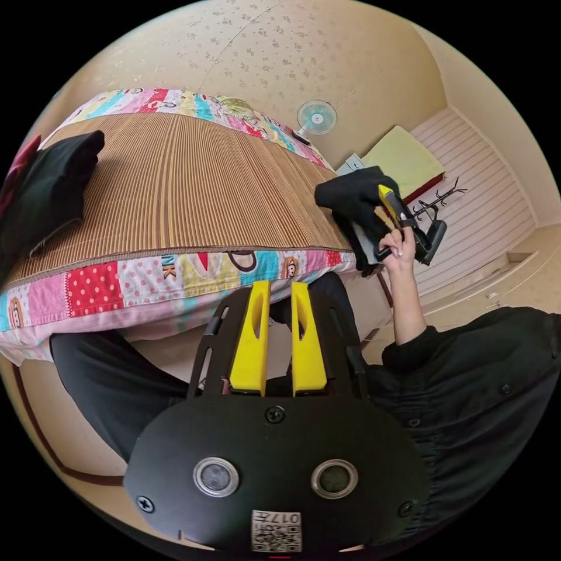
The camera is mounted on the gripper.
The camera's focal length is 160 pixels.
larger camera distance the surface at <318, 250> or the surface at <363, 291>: The surface at <363, 291>.
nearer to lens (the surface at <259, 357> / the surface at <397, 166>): The surface at <259, 357>.
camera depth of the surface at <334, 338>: 8.0 centimetres.
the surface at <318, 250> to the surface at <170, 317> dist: 45.6 centimetres.
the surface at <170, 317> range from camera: 27.6 centimetres.
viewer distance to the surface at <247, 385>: 6.0 centimetres.
